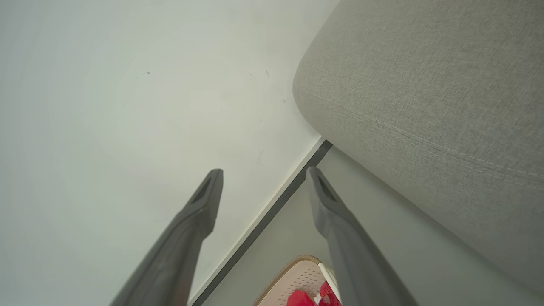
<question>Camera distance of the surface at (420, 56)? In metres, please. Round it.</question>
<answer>That's 0.20 m.</answer>
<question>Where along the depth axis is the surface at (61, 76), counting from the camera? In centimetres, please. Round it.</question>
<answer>I'd estimate 44 cm.</answer>
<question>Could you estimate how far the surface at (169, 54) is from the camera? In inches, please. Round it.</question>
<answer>The camera is 19 in from the surface at (169, 54).</answer>
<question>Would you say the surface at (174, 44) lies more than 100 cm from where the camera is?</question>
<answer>no</answer>
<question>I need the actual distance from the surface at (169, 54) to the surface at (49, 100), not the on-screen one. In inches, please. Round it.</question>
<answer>Somewhere around 11 in.</answer>
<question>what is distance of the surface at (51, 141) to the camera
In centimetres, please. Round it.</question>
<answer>48 cm.</answer>
